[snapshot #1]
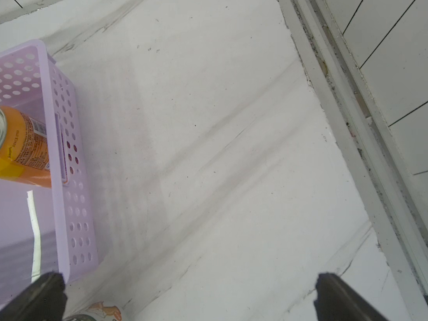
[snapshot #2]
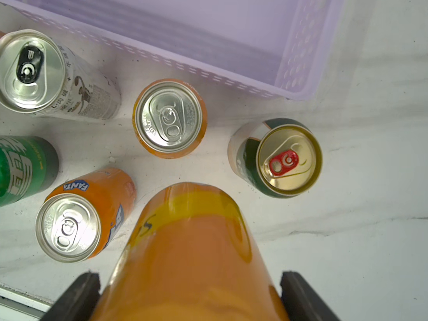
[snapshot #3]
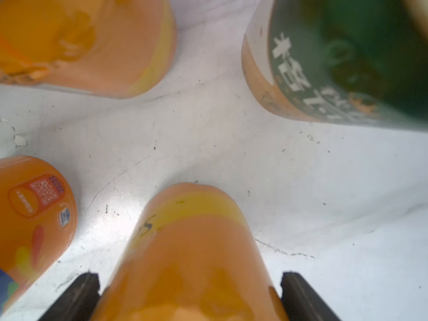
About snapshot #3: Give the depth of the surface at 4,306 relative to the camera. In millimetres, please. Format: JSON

{"value_mm": 103}

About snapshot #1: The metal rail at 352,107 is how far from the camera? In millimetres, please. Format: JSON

{"value_mm": 336}

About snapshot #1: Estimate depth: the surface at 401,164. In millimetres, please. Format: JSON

{"value_mm": 340}

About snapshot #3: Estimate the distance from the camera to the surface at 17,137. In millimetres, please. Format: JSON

{"value_mm": 154}

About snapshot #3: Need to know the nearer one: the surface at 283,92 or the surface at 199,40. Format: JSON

{"value": "surface at 283,92"}

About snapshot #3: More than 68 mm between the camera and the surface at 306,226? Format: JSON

{"value": true}

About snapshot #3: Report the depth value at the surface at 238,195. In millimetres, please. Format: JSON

{"value_mm": 163}

